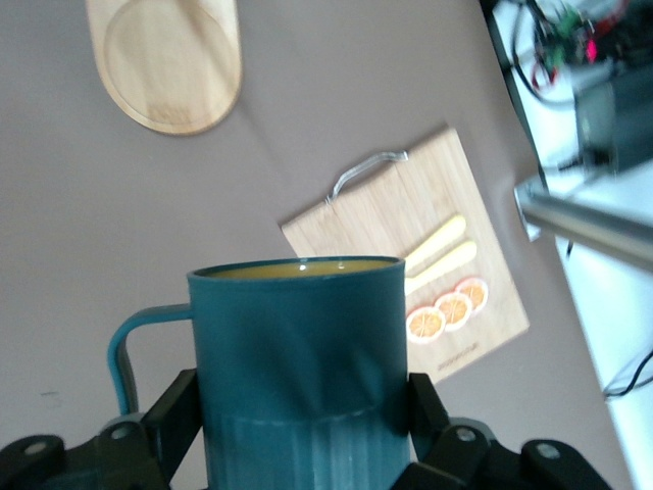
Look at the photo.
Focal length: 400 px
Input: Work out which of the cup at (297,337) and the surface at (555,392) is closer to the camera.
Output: the cup at (297,337)
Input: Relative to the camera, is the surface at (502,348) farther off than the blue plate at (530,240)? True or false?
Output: not found
